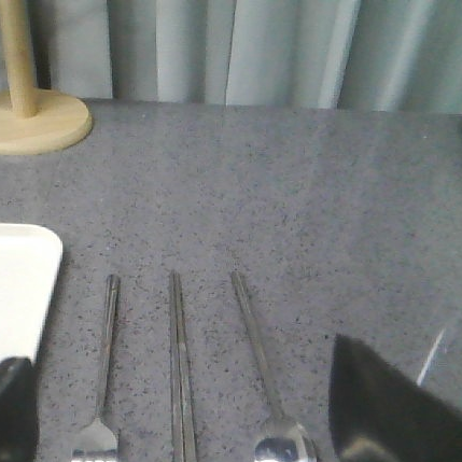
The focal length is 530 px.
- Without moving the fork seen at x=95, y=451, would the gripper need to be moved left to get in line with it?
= yes
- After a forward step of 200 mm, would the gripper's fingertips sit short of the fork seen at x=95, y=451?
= no
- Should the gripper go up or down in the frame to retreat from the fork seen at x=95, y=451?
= up
